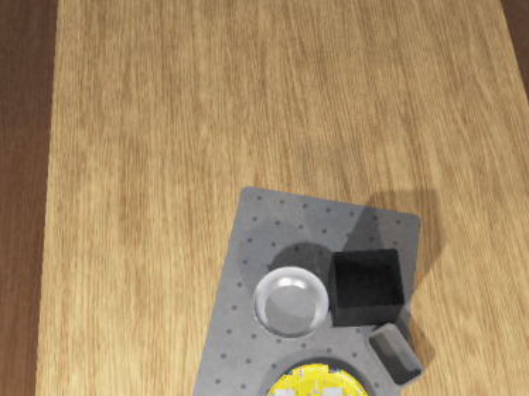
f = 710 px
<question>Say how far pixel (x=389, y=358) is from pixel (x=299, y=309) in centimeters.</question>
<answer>15.0 cm.</answer>
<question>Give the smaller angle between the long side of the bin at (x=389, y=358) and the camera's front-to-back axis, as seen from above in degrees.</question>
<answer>27 deg.</answer>
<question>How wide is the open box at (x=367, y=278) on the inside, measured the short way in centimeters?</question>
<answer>8.1 cm.</answer>
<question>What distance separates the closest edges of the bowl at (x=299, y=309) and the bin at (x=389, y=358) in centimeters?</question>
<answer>6.5 cm.</answer>
